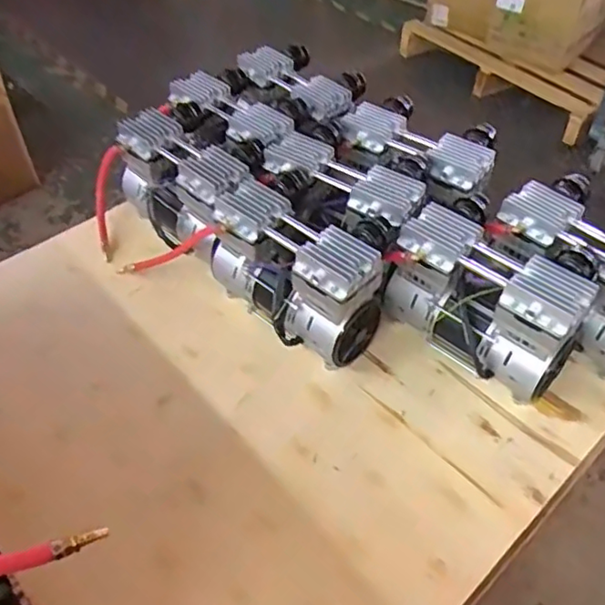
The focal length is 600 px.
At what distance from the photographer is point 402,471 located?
0.897 meters

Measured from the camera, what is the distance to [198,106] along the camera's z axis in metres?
1.296

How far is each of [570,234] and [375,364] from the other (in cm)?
38.1

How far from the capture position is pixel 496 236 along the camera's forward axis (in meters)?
1.017

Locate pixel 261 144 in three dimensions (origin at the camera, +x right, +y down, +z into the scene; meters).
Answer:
(-0.077, -0.301, 1.145)

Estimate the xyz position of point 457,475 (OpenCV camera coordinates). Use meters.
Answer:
(0.232, 0.258, 0.897)

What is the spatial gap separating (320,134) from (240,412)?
0.583 meters

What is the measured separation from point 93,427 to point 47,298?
27.7 cm

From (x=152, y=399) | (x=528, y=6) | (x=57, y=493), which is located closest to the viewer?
(x=57, y=493)

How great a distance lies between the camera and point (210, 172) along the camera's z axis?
1.069m

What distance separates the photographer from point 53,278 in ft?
3.599

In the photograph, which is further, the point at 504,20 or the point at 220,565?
the point at 504,20

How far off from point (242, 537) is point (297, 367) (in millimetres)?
300

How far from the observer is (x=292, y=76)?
1.406 metres

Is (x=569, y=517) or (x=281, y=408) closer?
(x=281, y=408)

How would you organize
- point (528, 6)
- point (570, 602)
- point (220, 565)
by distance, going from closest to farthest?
1. point (220, 565)
2. point (570, 602)
3. point (528, 6)

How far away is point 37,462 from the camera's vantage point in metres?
0.896

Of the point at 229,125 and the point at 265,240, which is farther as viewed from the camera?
the point at 229,125

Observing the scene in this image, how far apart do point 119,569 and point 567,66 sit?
2458 millimetres

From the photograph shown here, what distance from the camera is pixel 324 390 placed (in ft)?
3.247

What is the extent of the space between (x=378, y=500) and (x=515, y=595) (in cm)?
46.4

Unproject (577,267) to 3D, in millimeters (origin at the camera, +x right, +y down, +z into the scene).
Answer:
(414, -53, 907)

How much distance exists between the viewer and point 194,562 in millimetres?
799
